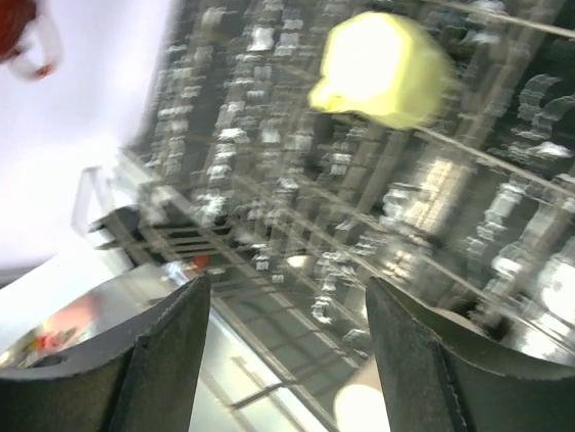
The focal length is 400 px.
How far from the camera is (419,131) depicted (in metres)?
0.428

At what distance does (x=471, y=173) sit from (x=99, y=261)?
0.476 meters

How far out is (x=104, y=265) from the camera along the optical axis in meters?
0.551

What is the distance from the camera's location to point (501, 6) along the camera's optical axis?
1.234 ft

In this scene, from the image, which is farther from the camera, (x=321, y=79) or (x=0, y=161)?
(x=0, y=161)

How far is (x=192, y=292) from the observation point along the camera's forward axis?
121 mm

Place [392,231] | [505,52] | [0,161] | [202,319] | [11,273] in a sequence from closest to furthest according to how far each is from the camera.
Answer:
[202,319]
[505,52]
[392,231]
[0,161]
[11,273]

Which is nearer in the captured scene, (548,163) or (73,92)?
(548,163)

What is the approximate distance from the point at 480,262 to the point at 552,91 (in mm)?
166

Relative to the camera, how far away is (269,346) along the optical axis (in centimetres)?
57.1

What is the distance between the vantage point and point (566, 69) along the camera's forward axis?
34.3 cm

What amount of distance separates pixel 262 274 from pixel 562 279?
0.366 meters

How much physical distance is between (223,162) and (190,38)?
234mm

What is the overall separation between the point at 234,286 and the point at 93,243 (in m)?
0.210

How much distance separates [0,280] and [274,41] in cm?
72.1

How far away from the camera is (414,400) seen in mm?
91

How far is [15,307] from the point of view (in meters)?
0.493

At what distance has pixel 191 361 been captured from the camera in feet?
0.388

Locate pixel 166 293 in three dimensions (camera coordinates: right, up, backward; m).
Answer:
(-0.222, -0.143, -0.735)

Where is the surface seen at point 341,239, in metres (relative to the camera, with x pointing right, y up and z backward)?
(0.067, -0.029, -0.493)

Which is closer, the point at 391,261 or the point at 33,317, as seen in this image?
the point at 391,261

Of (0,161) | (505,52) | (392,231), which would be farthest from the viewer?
(0,161)

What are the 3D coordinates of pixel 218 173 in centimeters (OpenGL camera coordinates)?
(-11.1, 6.8, -64.5)
